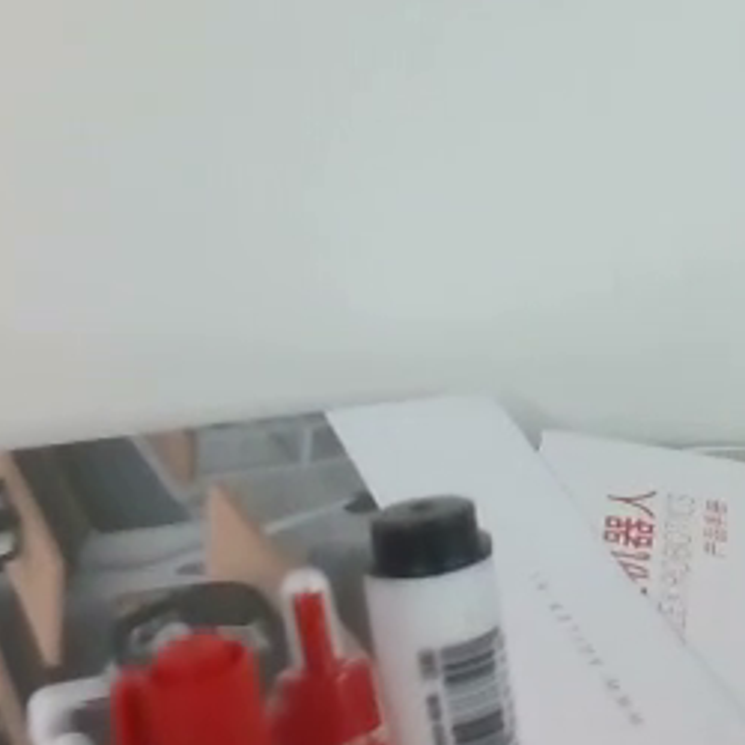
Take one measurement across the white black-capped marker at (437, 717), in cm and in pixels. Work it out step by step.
Actual size ≈ 1.5 cm
Endpoints: (387, 726), (514, 705)
Size in the image = √((514 - 387)² + (726 - 705)²) = 129 px
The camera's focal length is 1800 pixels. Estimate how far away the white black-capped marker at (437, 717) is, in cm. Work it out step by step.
Distance from the camera = focal length × actual size / size in the image = 1800 × 1.5 / 129 = 20.9 cm
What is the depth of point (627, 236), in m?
0.470
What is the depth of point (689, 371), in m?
0.494
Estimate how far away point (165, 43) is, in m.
0.424
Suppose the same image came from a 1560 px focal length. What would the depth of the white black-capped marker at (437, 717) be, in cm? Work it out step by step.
Distance from the camera = focal length × actual size / size in the image = 1560 × 1.5 / 129 = 18.1 cm
